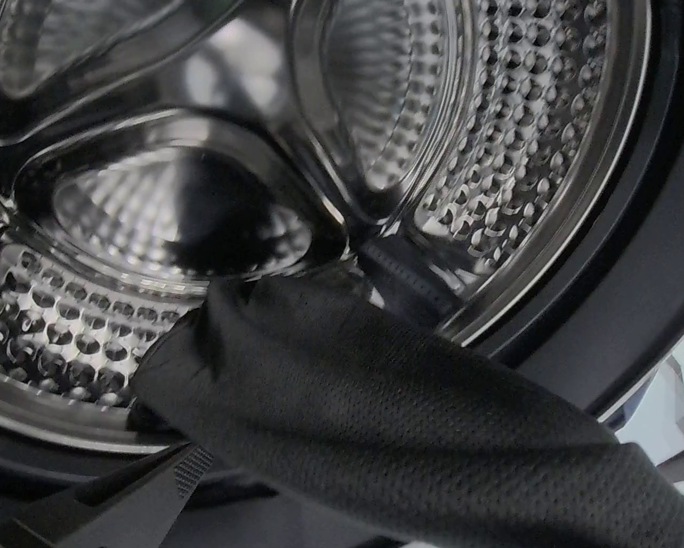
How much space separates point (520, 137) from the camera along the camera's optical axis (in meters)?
0.239

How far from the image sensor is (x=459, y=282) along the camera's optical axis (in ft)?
0.925

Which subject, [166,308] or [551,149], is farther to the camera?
[166,308]

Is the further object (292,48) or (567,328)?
(292,48)

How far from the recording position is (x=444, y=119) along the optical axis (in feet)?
1.028

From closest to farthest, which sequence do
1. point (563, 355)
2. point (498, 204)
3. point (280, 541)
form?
point (280, 541)
point (563, 355)
point (498, 204)

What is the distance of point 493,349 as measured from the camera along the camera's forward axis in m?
0.144

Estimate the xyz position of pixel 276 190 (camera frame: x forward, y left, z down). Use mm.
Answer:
(275, 66, -86)

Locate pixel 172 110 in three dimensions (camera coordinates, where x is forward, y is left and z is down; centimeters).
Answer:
(18.8, 13.7, -13.7)

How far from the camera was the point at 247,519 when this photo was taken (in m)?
0.091

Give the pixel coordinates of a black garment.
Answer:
[422,424]

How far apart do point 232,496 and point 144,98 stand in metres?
0.277

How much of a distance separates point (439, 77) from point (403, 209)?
17.8cm

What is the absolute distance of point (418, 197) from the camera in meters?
0.357

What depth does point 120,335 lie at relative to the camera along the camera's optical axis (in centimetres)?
21.3

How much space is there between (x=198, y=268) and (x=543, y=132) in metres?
0.396

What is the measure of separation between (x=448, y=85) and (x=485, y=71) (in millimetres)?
52

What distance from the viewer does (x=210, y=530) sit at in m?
0.081
